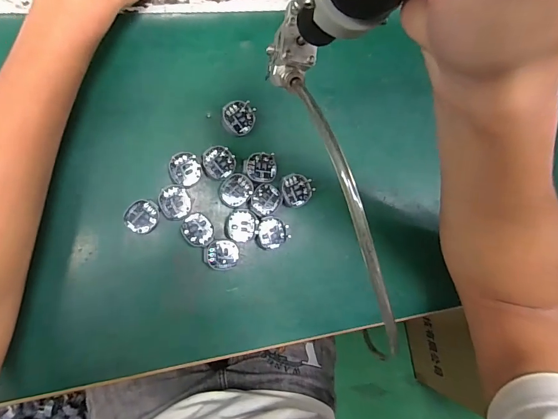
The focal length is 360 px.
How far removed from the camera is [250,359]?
51.7 cm

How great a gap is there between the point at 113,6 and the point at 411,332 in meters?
1.20

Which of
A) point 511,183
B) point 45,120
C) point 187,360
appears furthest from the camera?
point 187,360

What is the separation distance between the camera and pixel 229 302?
0.30 meters

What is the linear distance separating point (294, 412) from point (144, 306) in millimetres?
248

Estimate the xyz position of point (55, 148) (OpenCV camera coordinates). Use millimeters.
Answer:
(-152, -42, 234)

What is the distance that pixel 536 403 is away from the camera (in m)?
0.22

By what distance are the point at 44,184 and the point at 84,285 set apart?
0.291 feet

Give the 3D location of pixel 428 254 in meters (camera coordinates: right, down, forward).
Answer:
(0.136, 0.042, 0.346)

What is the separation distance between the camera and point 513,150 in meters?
0.15

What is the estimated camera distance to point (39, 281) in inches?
10.39

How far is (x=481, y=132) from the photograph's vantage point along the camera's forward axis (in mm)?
151

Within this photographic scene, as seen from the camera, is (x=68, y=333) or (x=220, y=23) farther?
(x=220, y=23)

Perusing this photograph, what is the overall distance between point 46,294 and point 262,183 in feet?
0.63

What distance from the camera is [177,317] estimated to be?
11.47 inches

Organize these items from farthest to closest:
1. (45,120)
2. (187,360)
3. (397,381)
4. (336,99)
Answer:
(397,381), (336,99), (187,360), (45,120)

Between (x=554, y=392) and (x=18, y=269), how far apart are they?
329mm

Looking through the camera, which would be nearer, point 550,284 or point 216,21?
point 550,284

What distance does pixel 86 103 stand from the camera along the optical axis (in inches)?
10.88

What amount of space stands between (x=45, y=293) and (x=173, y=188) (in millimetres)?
127

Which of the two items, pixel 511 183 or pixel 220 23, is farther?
pixel 220 23

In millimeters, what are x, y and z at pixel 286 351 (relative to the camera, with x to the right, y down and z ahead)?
(8, 196, 503)

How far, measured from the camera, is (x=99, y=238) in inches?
10.97
